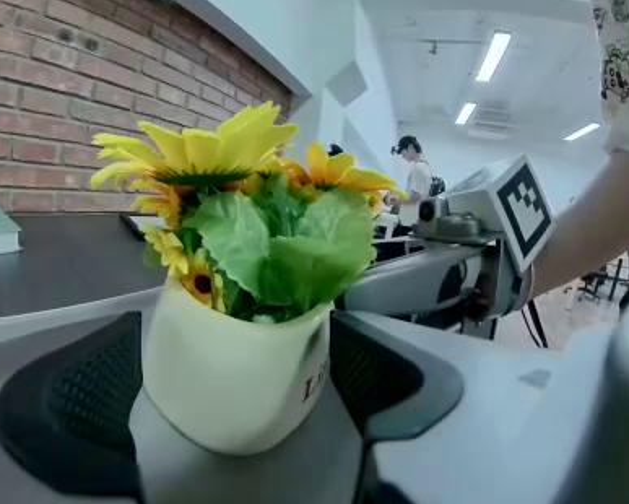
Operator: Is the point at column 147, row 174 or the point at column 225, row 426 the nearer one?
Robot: the point at column 147, row 174
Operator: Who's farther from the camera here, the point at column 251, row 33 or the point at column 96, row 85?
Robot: the point at column 251, row 33
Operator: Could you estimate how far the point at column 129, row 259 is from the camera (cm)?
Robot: 31.7 cm
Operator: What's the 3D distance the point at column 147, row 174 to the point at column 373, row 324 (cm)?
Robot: 9.5 cm
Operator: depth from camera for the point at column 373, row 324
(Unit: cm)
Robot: 8.8 cm
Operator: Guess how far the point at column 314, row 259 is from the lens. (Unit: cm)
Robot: 9.4 cm
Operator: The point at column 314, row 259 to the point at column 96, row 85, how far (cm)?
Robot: 67.7 cm
